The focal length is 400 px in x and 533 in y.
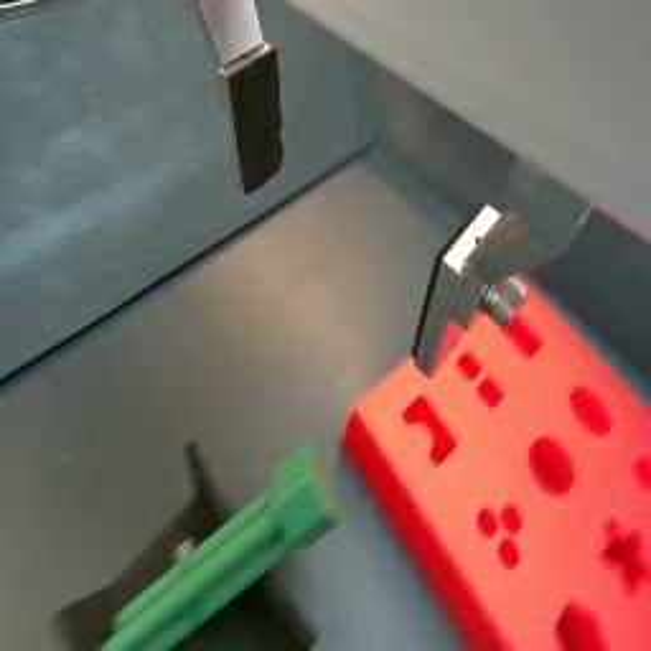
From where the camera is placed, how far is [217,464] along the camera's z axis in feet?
1.091

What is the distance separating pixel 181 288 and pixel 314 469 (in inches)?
9.77

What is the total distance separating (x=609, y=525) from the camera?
305 millimetres

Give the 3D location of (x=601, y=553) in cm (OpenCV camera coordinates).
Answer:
(21.1, 12.7, 29.3)

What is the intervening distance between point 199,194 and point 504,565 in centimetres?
38.1

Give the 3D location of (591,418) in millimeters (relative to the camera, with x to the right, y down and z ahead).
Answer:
(253, 65, 364)

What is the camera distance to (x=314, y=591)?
298 mm

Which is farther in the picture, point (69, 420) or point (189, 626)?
point (69, 420)

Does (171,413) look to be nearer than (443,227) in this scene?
Yes

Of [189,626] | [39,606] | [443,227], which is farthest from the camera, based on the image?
[443,227]

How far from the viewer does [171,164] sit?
1.352 ft

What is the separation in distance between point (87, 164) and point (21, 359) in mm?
145

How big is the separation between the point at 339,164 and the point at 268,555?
416 millimetres

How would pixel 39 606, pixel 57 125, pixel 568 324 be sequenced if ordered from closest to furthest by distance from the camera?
pixel 39 606 < pixel 57 125 < pixel 568 324

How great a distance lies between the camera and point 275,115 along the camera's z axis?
153 millimetres

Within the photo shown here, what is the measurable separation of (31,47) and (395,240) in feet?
1.287

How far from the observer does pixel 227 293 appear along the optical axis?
0.418 metres

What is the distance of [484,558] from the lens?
0.910 ft

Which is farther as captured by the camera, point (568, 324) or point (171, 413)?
point (568, 324)

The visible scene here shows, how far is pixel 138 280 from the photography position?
39.4 centimetres

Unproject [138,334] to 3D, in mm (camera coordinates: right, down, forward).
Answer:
(-173, 7, 380)

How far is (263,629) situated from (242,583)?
5.7 centimetres

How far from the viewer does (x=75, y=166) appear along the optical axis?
0.363m
